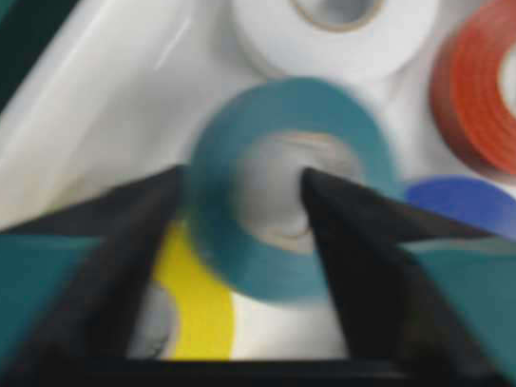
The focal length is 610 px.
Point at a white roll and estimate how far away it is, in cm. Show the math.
Position in the image: (338, 6)
Endpoints: (233, 6), (437, 6)
Size in the image = 437 − 233 = 204 px
True size ≈ 7.5 cm
Depth = focal length × true size ÷ size in the image = 610 × 7.5 ÷ 204 = 22.4 cm
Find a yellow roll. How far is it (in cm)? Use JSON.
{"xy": [201, 299], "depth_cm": 20.2}
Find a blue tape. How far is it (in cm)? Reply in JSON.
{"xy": [474, 202], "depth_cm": 21.0}
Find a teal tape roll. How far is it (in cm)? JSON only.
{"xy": [265, 272], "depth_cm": 16.9}
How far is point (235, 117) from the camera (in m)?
0.17
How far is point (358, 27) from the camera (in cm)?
22.1
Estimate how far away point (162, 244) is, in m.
0.15
